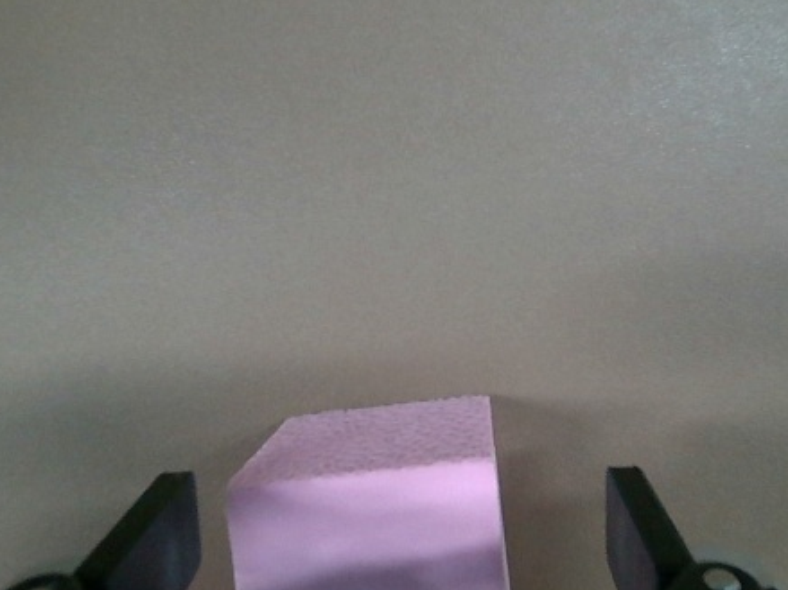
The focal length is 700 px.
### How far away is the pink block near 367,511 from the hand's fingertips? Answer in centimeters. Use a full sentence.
The pink block near 367,511 sits 1.9 cm from the gripper's fingertips.

